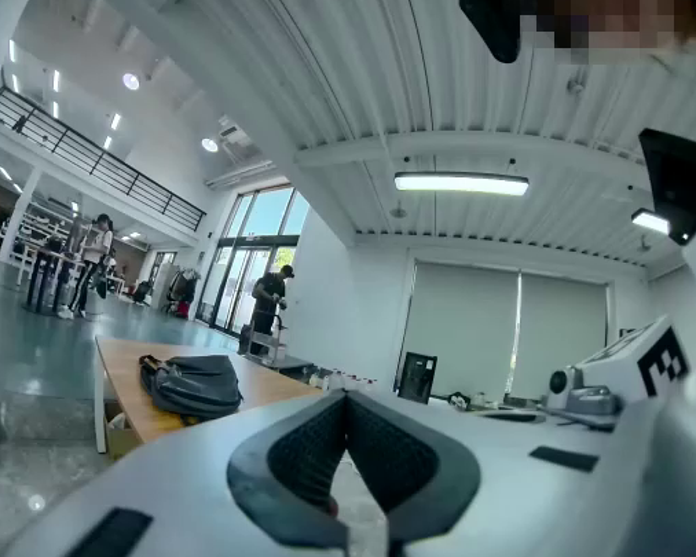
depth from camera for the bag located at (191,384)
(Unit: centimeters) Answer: Around 60.1 centimeters
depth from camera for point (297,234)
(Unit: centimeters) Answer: Around 484.4 centimeters
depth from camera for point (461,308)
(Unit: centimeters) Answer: Around 307.9 centimeters
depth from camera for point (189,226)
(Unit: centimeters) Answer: Around 593.7 centimeters
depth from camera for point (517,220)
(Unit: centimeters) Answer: Around 233.0 centimeters
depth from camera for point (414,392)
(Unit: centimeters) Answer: Around 231.2 centimeters
